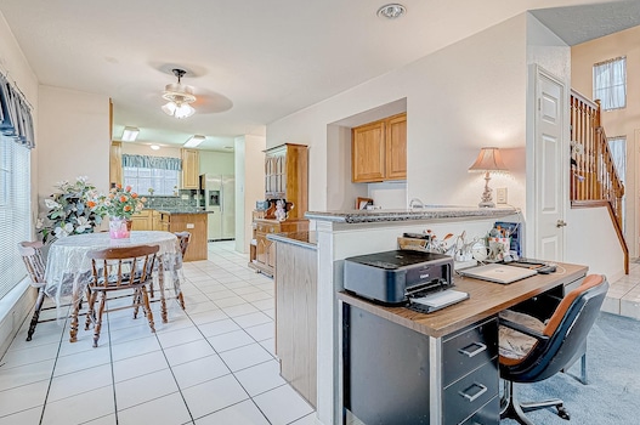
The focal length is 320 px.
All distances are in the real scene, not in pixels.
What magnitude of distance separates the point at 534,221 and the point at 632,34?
15.6ft

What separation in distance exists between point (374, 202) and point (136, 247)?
333 centimetres

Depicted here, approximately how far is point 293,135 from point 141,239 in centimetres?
303

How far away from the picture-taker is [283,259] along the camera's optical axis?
213 centimetres

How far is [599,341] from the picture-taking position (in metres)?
2.58

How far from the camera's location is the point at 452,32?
272 centimetres

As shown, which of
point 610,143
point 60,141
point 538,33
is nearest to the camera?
point 538,33

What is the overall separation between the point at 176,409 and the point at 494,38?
3538mm

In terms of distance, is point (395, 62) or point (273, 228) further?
point (273, 228)

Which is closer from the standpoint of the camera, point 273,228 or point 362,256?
point 362,256

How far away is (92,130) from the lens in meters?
4.43

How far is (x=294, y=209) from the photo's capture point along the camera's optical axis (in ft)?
17.4

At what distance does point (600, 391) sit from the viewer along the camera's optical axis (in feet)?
6.47

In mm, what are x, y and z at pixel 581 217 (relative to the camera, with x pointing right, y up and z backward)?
(2603, -51, -3131)

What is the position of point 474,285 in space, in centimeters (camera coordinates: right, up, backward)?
(79, -37, -163)

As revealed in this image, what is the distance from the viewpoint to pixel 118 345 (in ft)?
9.10

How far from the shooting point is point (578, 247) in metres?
3.10

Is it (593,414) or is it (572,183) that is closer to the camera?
(593,414)

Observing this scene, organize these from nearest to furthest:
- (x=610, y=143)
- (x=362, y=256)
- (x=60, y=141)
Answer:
(x=362, y=256) < (x=60, y=141) < (x=610, y=143)

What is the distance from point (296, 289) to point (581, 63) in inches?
258

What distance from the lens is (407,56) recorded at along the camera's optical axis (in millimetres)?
3236

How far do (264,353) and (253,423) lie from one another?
762mm

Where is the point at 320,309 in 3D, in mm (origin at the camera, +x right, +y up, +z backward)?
(3, -485, -1660)
